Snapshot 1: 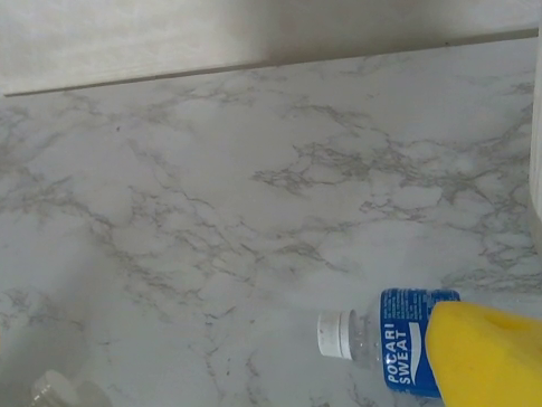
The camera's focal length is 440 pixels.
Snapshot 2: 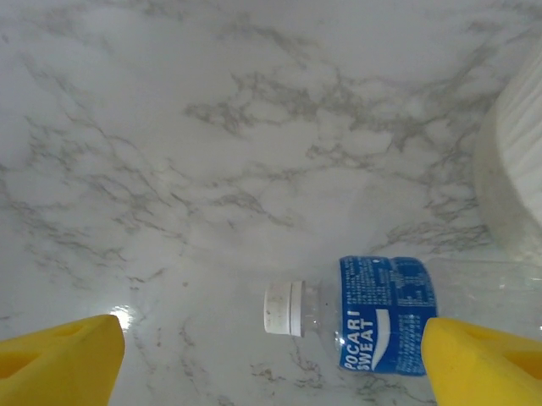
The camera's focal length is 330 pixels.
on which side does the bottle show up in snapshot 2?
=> right
